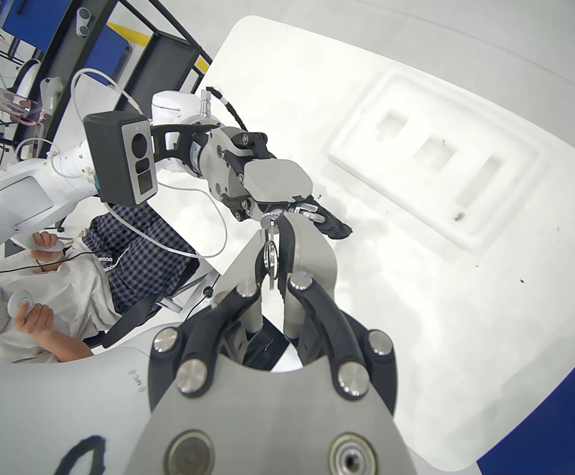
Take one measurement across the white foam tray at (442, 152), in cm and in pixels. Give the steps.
Physical size ≈ 22.9 cm
Edge pixels: (403, 208), (477, 98)
Size in pixels = √((477 − 403)² + (208 − 98)²) = 133 px
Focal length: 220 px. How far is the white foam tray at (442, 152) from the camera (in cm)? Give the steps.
Depth = focal length × physical size / size in pixels = 220 × 22.9 / 133 = 37.9 cm
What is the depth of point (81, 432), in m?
0.217
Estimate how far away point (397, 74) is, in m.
0.386
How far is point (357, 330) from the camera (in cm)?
7.6
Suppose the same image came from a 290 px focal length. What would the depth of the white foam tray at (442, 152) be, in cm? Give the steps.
Depth = focal length × physical size / size in pixels = 290 × 22.9 / 133 = 49.9 cm
